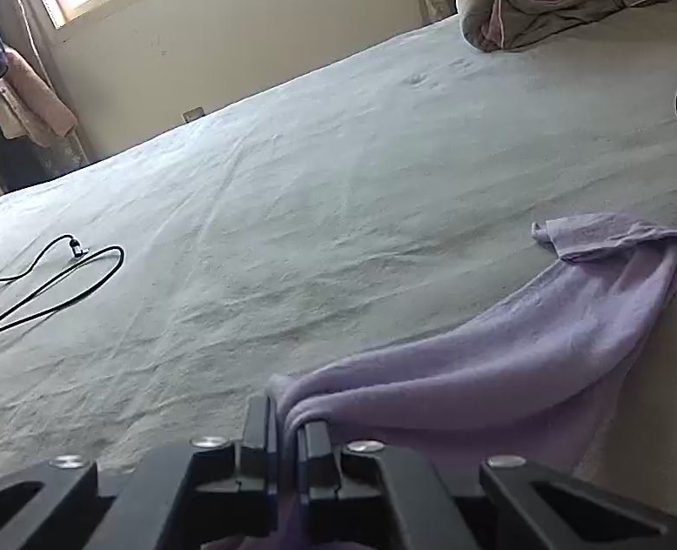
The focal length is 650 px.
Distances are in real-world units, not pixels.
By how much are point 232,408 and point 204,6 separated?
2306mm

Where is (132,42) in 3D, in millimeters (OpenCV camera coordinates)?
(-820, -943, 2405)

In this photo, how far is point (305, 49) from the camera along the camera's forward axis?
2406 millimetres

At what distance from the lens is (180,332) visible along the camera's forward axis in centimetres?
51.6

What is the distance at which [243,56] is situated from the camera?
2.425 meters

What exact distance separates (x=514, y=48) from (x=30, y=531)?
38.36 inches

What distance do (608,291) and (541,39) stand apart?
729mm

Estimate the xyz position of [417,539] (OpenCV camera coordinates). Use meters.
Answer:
(0.009, 0.030, 0.070)

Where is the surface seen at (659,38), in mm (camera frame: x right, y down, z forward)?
(396, -282, 683)

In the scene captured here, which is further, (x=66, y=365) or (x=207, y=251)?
(x=207, y=251)

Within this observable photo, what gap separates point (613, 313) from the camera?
10.83 inches

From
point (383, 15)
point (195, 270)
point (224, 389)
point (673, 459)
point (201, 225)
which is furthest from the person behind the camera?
point (383, 15)

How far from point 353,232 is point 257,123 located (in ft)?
2.083

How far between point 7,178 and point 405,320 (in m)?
2.514

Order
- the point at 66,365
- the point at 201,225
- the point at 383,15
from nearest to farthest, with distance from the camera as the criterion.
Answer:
the point at 66,365 < the point at 201,225 < the point at 383,15

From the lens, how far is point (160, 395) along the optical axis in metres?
0.438

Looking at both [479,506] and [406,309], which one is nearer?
[479,506]

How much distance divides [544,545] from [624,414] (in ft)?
0.707

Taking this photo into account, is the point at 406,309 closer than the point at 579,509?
No

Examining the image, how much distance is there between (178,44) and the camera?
94.75 inches

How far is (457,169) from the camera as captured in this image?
0.589 meters

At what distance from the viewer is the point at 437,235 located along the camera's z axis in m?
0.490

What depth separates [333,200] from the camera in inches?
25.68
